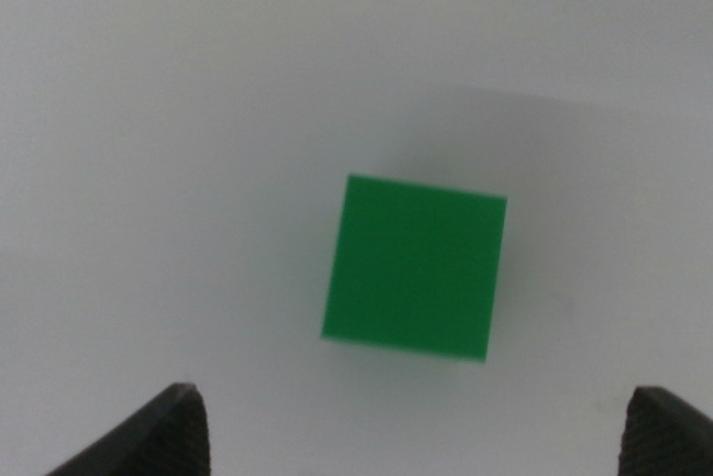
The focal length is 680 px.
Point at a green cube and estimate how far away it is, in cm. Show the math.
Position in the image: (418, 243)
Endpoints: (335, 255), (495, 279)
Apparent size = sqrt((495 - 335)**2 + (279 - 255)**2) = 162 px
Real size ~ 5.2 cm
Depth = focal length * real size / apparent size = 680 * 5.2 / 162 = 21.8 cm
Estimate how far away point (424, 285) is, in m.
0.218
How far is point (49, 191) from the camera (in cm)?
26.5
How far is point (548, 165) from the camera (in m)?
0.271
